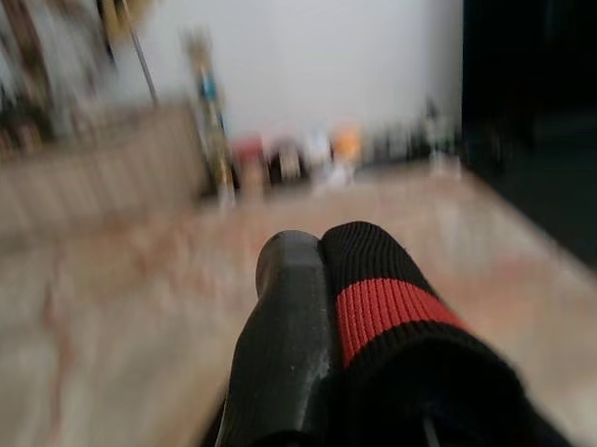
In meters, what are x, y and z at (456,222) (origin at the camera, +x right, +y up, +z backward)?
(0.200, 0.001, -0.501)

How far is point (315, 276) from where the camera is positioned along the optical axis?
71 millimetres

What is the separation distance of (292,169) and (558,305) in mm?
945

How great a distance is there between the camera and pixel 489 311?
1.157ft

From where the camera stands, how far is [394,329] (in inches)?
2.93

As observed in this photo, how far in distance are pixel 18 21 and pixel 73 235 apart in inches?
24.01

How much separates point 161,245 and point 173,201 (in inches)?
11.48

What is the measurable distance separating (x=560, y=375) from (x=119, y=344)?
40.4 centimetres

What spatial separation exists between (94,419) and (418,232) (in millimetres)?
398

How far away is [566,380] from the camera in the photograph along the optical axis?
0.276 meters

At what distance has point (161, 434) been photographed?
0.306 metres

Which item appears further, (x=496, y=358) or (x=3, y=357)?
(x=3, y=357)

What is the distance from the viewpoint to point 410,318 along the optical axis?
0.250ft

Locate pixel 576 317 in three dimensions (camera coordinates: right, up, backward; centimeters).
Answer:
(23.0, -7.8, -32.5)

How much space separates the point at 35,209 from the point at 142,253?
354 millimetres

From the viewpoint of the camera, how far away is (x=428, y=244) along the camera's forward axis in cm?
47.1

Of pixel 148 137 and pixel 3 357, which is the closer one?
pixel 3 357

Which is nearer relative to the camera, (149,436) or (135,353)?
(149,436)

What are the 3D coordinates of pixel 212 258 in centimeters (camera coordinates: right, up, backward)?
(-11.9, -4.9, -55.0)

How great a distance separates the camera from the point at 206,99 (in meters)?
1.197

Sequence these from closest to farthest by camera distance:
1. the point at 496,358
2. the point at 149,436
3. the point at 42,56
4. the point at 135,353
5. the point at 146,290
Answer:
the point at 496,358 < the point at 149,436 < the point at 135,353 < the point at 146,290 < the point at 42,56

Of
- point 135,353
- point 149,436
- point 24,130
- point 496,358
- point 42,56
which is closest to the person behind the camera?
point 496,358

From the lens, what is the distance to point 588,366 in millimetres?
283
